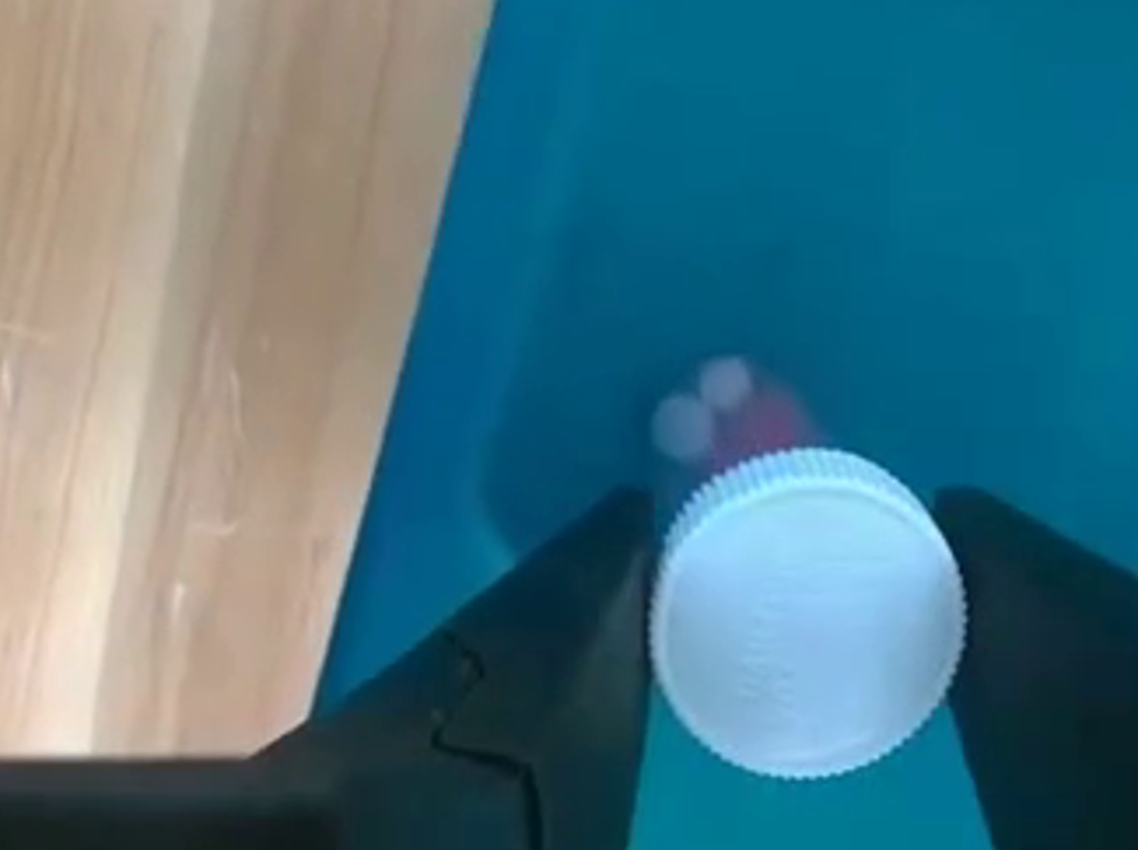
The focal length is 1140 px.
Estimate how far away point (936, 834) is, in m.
0.172
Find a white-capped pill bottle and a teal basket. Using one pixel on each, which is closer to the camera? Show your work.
White-capped pill bottle: pixel (807, 613), depth: about 9.1 cm
Teal basket: pixel (1104, 225), depth: about 15.7 cm
Depths: 9.1 < 15.7
Closer: white-capped pill bottle
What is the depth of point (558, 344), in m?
0.149
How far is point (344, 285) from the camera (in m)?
0.145
